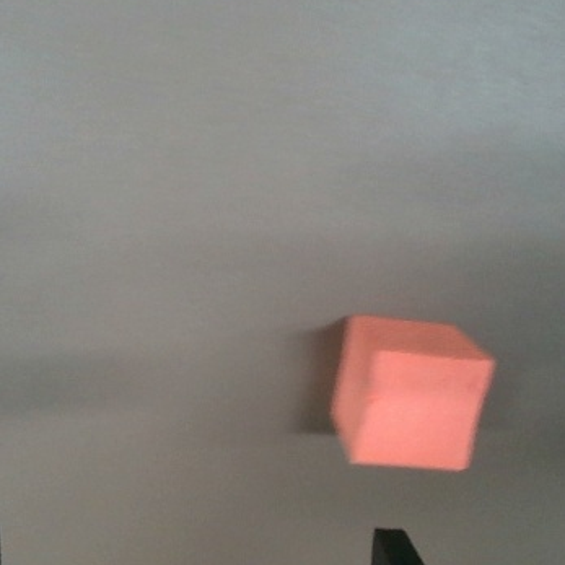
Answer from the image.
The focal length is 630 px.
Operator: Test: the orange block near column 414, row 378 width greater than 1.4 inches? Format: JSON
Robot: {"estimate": true}
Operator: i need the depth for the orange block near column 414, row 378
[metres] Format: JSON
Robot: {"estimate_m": 0.309}
